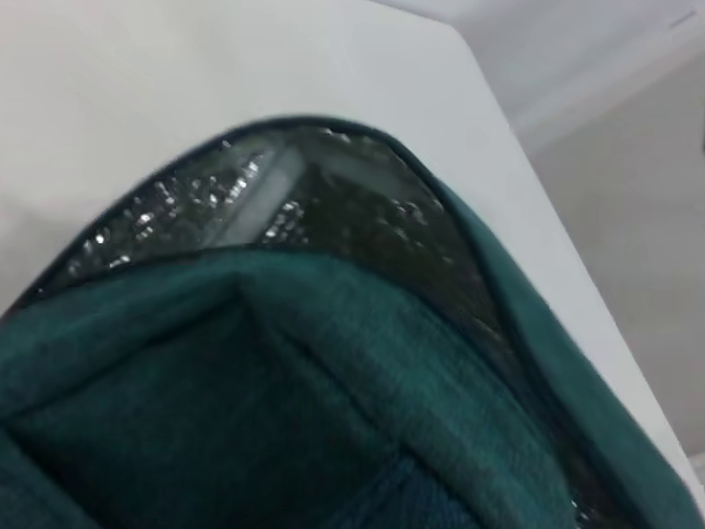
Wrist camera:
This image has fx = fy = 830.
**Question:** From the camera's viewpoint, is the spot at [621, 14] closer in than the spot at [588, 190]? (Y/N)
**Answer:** Y.

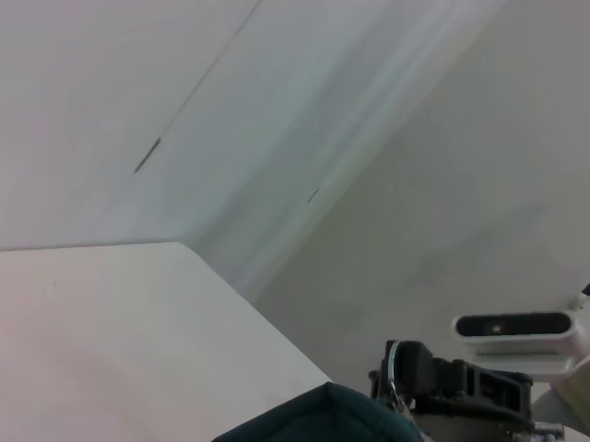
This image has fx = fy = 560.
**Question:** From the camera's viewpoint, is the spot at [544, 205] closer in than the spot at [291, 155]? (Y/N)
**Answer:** N.

